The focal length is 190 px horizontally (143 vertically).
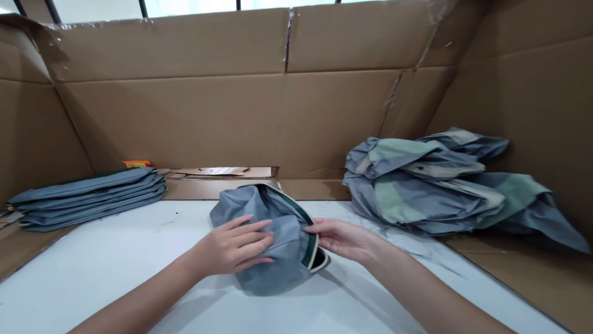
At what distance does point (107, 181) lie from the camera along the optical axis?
0.378m

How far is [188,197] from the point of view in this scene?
53.0cm

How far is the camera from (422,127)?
2.498 ft

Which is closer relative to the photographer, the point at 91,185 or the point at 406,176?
the point at 91,185

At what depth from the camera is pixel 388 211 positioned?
1.640ft

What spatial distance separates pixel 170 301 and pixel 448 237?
52.6cm

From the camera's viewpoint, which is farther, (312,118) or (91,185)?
(312,118)

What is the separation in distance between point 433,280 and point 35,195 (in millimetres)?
740

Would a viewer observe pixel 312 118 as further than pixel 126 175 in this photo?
Yes

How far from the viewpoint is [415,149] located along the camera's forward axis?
20.33 inches

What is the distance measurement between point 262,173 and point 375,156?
0.370m

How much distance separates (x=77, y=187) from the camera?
33.1cm

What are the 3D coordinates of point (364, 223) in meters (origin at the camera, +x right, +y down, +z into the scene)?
(0.151, 0.178, 0.506)

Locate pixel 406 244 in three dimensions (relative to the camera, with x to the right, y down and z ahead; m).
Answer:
(0.207, 0.207, 0.451)

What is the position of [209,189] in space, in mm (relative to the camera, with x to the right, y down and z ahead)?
(-294, 103, 604)

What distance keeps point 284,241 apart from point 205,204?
34.9 cm

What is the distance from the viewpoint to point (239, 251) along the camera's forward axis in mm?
221

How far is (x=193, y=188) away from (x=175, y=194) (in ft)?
0.228

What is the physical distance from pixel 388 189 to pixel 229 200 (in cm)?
40.4

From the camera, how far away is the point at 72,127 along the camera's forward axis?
0.453 metres

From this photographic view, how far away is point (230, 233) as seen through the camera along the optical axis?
24.0cm
